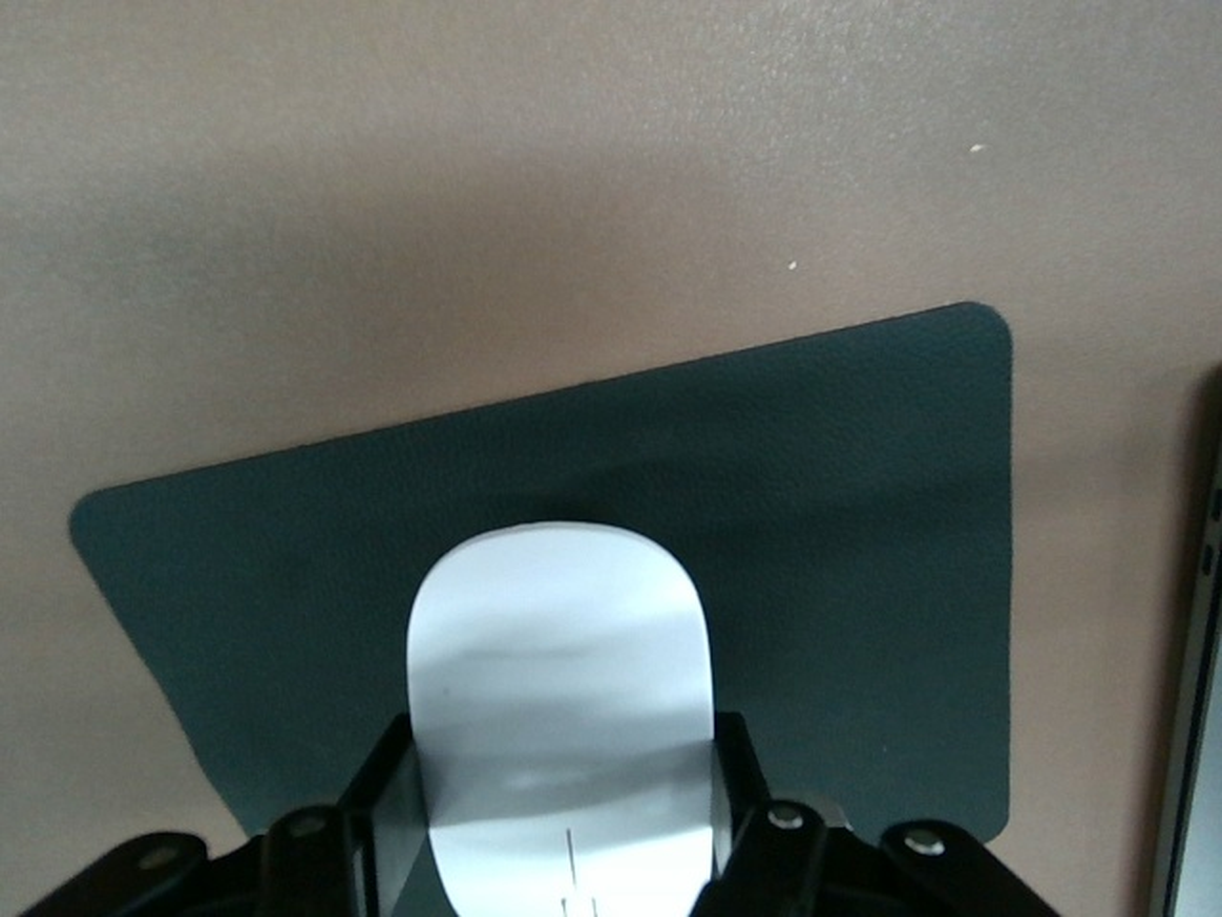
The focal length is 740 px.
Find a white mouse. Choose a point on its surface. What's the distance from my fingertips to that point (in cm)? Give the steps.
Where the fingertips would meet: at (570, 746), depth: about 16.4 cm
White mouse: at (562, 673), depth: about 14.7 cm
Forward = object depth - fingertip depth = 14.7 - 16.4 = -1.7 cm
Right of the fingertips: about -0.1 cm
Down from the fingertips: about -2.1 cm
Straight-line distance = sqrt(forward^2 + right^2 + down^2) = sqrt((-1.7)^2 + (-0.1)^2 + (-2.1)^2) = 2.7 cm
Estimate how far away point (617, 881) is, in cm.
15.7
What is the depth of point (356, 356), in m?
0.15
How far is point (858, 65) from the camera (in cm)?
13.5
